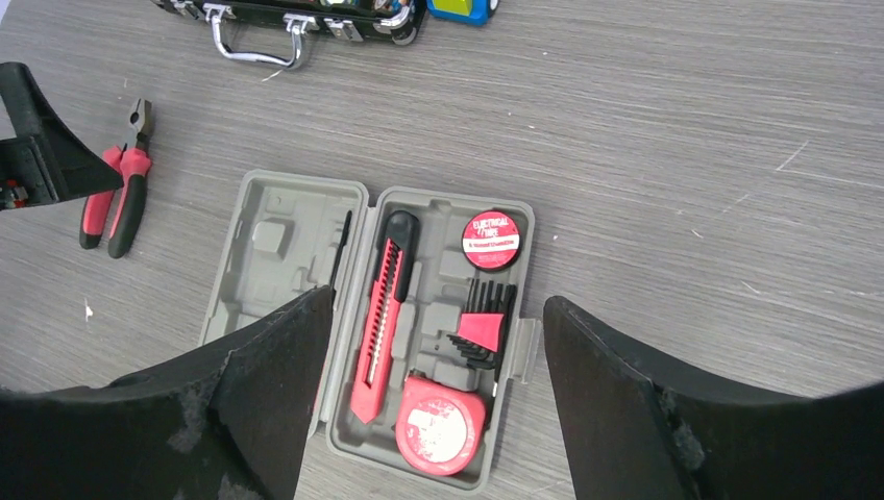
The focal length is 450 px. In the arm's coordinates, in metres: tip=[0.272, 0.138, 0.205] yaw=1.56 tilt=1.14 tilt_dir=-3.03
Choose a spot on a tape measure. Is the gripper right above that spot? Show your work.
Tape measure: at (440, 421)
Where the gripper would land: (505, 333)
Gap right in the image: about -0.046 m
Gap up in the image: about -0.059 m
Image right, in the arm's axes = (cos(yaw), sin(yaw)) = (cos(1.56), sin(1.56)) = (0.011, 1.000)
Image up, in the arm's axes = (-sin(yaw), cos(yaw)) = (-1.000, 0.011)
Move = gap right * image right + gap up * image up = -0.046 * (0.011, 1.000) + (-0.059) * (-1.000, 0.011) = (0.058, -0.047) m
New position = tip + move = (0.272, 0.138) + (0.058, -0.047) = (0.330, 0.091) m
Length of the move = sqrt(0.058^2 + (-0.047)^2) = 0.075 m
Lined up (within 0.02 m)? 0.075 >= 0.02, so no
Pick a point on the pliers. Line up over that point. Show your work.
Pliers: at (124, 156)
Where the gripper would land: (505, 333)
Gap right in the image: about -0.366 m
Gap up in the image: about 0.173 m
Image right, in the arm's axes = (cos(yaw), sin(yaw)) = (cos(1.56), sin(1.56)) = (0.011, 1.000)
Image up, in the arm's axes = (-sin(yaw), cos(yaw)) = (-1.000, 0.011)
Move = gap right * image right + gap up * image up = -0.366 * (0.011, 1.000) + 0.173 * (-1.000, 0.011) = (-0.177, -0.364) m
New position = tip + move = (0.272, 0.138) + (-0.177, -0.364) = (0.095, -0.226) m
Length of the move = sqrt((-0.177)^2 + (-0.364)^2) = 0.405 m
Lined up to begin with (within 0.02 m)? 0.405 >= 0.02, so no
